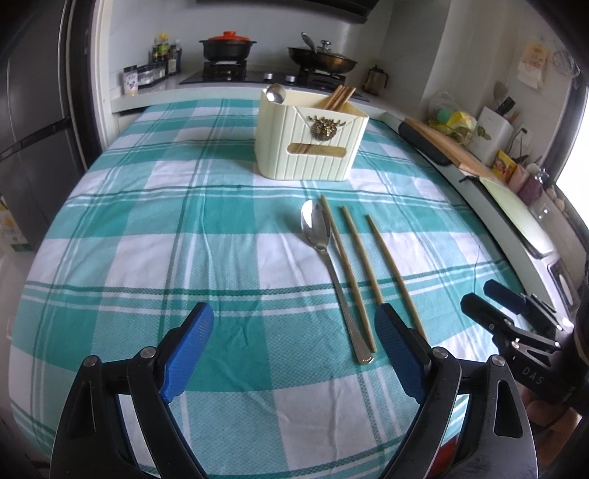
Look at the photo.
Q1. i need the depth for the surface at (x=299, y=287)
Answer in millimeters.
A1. 231 millimeters

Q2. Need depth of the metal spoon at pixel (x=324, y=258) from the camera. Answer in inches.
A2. 10.2 inches

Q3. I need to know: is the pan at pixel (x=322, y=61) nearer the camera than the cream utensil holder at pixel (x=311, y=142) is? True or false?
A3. False

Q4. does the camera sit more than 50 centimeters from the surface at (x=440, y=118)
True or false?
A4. True

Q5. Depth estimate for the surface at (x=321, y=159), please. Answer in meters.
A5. 0.340 meters

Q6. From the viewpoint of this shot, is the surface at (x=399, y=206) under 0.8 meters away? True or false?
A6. True

